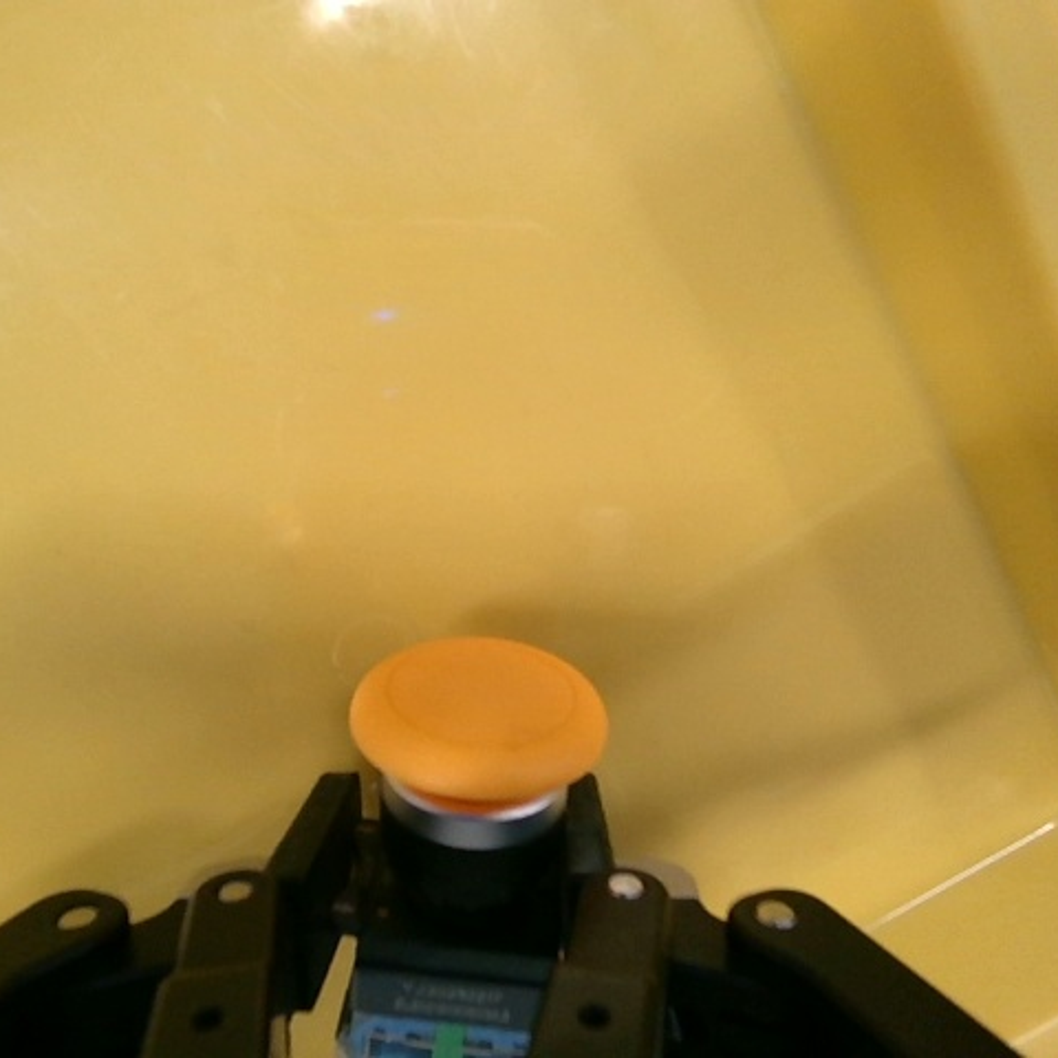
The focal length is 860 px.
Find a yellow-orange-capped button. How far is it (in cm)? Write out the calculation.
Location: (474, 717)
Opposite edges: (351, 730), (602, 712)
Span in the image = √((602 - 351)² + (730 - 712)²) = 252 px
True span ≈ 3.8 cm
Distance from the camera = focal length · true span / span in the image = 860 · 3.8 / 252 = 13.0 cm
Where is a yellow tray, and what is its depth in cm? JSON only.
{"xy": [710, 351], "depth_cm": 14.7}
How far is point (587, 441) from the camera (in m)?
0.149
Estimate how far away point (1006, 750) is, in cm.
17.5
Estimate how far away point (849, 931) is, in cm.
10.5
